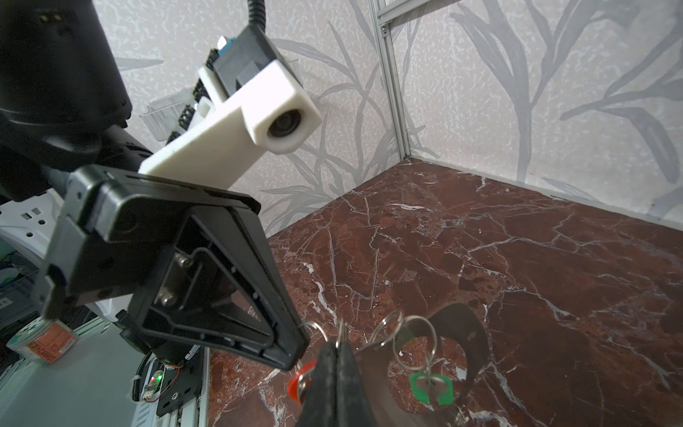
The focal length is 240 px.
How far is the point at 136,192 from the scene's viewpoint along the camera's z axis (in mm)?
94

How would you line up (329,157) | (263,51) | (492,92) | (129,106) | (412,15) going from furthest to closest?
(329,157) > (412,15) > (492,92) > (129,106) > (263,51)

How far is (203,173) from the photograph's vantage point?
13.5cm

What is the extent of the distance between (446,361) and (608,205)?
40.9cm

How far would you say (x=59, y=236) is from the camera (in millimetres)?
95

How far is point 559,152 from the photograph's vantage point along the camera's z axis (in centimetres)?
46.8

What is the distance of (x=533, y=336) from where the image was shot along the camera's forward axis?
0.300m

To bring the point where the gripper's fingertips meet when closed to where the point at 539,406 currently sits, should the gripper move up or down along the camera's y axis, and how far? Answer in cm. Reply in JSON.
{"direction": "down", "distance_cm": 13.7}

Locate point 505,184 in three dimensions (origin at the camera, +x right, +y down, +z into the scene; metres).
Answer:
(0.391, -0.065, 0.544)

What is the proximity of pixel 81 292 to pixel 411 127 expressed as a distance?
85.7 cm

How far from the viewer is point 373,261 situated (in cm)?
49.7

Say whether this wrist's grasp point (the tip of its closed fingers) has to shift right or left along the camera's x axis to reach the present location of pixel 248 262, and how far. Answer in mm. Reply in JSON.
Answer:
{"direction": "left", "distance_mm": 40}

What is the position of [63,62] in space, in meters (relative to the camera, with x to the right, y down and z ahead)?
(-0.128, -0.068, 0.114)

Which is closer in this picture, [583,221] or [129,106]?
[129,106]

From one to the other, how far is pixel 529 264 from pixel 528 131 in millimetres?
281

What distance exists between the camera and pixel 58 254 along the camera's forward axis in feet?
0.313

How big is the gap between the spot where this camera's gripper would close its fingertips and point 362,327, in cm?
32.2

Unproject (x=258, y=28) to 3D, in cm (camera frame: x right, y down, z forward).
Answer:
(-3.4, -8.1, 11.1)

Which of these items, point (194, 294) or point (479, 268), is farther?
point (479, 268)

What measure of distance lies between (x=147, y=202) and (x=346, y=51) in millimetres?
761

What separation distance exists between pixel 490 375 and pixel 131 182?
14.95 inches

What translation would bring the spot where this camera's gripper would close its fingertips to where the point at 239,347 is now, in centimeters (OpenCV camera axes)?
(-4.4, 0.9, 2.1)

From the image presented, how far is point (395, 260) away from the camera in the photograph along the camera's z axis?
0.478m

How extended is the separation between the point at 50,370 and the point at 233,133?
864 millimetres

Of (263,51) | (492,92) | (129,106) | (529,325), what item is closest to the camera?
(263,51)

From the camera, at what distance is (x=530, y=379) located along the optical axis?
270 millimetres

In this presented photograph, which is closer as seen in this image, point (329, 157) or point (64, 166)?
point (64, 166)
